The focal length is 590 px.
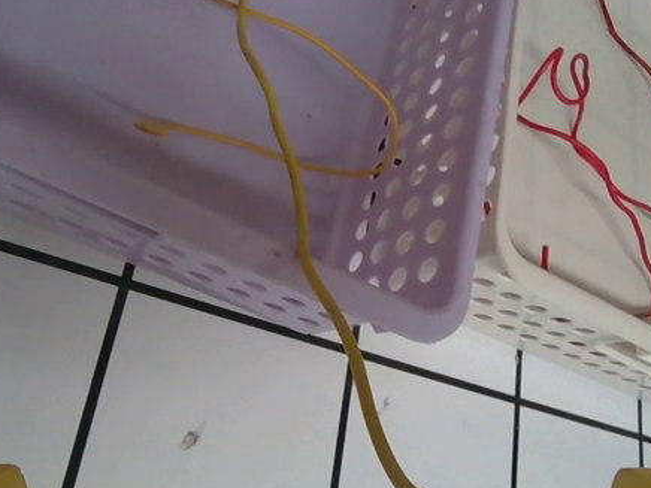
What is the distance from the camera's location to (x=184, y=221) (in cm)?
14.1

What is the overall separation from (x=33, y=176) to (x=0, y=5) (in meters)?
0.123

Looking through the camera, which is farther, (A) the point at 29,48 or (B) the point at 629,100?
(B) the point at 629,100

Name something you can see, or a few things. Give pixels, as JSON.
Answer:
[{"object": "red cable", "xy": [644, 64]}, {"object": "yellow cable", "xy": [297, 203]}]

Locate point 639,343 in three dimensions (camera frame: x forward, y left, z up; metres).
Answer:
(0.226, -0.120, -0.038)

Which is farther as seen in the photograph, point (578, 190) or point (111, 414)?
point (578, 190)

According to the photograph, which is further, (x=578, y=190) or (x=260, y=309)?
(x=578, y=190)

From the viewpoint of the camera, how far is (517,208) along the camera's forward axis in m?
0.330

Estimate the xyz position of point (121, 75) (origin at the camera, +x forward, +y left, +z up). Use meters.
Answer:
(0.232, 0.080, 0.066)

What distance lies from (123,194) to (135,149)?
97 mm

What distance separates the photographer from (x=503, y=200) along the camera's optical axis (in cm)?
20.4

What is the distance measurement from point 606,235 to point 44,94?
318 millimetres

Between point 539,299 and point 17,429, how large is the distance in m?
0.179

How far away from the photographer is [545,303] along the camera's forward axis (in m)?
0.211

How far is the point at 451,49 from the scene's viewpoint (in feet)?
0.817

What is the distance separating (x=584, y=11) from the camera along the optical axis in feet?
1.393

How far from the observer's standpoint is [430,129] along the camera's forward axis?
0.235 m

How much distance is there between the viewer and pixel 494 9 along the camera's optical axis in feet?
0.773
